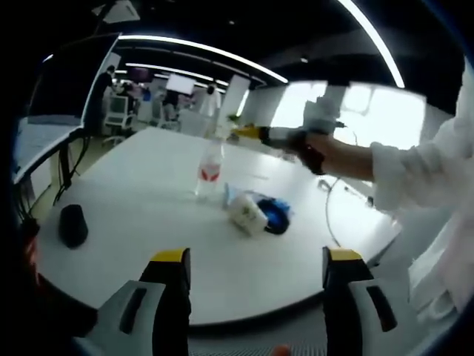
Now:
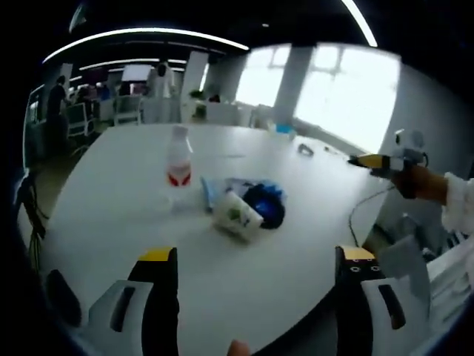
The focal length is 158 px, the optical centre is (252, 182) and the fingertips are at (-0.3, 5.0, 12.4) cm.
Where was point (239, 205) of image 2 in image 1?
[250, 205]
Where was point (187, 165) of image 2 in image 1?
[218, 165]
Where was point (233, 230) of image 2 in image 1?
[242, 223]
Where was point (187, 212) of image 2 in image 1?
[209, 205]
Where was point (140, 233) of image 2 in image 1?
[165, 209]
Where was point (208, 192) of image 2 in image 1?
[229, 194]
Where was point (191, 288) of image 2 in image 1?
[201, 263]
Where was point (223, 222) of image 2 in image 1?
[236, 216]
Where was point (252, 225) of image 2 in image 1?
[258, 222]
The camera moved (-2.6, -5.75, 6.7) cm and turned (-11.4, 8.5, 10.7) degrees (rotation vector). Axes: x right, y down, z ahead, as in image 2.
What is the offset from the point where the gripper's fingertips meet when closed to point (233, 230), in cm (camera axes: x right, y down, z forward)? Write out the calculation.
Match in image 1: (242, 223)
Lens distortion: small
Without the rotation = (242, 223) rotated by (11.4, -8.5, -10.7) degrees = (224, 195)
Shift in y = 195 - 230 = -35 px
Pixels from centre = 195 - 182 = 13 px
Depth = (focal length * move down - pixels from centre * move ahead) / shift = (158 * (-5.75) - 13 * 6.7) / (-35) = (-908.5 - 87.1) / (-35) = -995.6 / (-35) = 28.4 cm
Right of the camera ≈ -3.5 cm
Down from the camera ≈ 8.9 cm
From the fingertips = (right, down, depth) - fingertips = (-3.5, 8.9, 28.4) - (-0.3, 5.0, 12.4) = (-3.2, 3.9, 16.0) cm
Between the fingers? no
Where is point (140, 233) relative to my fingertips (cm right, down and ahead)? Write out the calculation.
Match in image 1: (165, 209)
Lens distortion: too large to triangulate
Depth ≈ 22.8 cm
Right of the camera ≈ -20.9 cm
Down from the camera ≈ 9.5 cm
From the fingertips = (right, down, depth) - fingertips = (-20.9, 9.5, 22.8) - (-0.3, 5.0, 12.4) = (-20.6, 4.5, 10.4) cm
Between the fingers? no
